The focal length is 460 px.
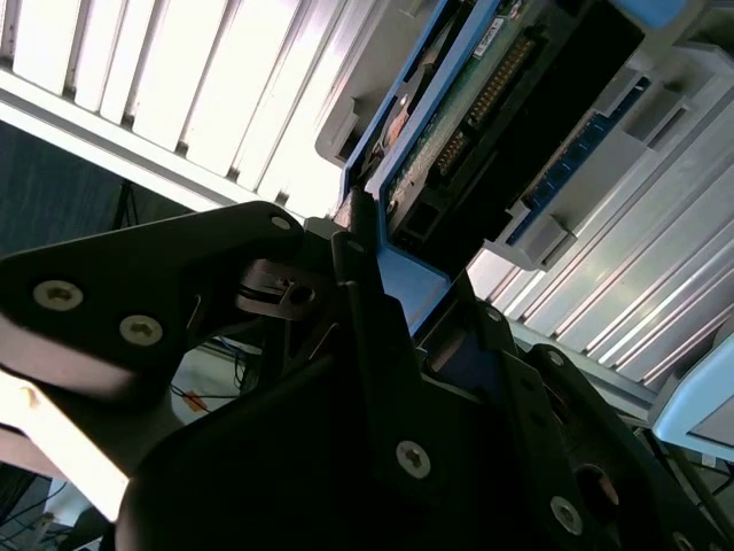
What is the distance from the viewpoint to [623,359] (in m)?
0.44

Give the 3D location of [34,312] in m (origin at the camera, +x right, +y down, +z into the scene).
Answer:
(-0.047, 0.006, 0.063)

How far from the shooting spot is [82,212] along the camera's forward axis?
1230mm

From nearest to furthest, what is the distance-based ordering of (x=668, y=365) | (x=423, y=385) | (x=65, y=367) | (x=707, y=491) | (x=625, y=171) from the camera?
(x=65, y=367)
(x=423, y=385)
(x=625, y=171)
(x=668, y=365)
(x=707, y=491)

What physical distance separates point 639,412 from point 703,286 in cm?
16.0

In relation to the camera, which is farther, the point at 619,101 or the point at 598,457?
the point at 619,101

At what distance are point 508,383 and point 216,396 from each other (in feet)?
4.84

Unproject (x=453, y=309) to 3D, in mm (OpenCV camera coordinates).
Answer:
(26, 11, 133)

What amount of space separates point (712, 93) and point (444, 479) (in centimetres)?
36.5

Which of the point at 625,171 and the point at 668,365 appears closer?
the point at 625,171

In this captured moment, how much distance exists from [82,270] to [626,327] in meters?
0.45

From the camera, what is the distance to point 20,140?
1127 millimetres

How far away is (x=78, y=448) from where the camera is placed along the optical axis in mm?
64

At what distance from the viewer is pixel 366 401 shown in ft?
0.23

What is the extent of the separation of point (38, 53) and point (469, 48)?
11.96 inches

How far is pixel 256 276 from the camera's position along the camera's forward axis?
104mm

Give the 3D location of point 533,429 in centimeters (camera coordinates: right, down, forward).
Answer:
(3.1, 2.9, 8.3)

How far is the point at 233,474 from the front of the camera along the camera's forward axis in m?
0.06

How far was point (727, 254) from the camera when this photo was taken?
376 millimetres

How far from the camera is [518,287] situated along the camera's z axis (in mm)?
392

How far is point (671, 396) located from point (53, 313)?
490 mm

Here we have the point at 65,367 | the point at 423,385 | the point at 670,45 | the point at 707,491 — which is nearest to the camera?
the point at 65,367

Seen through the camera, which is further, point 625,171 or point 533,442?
point 625,171
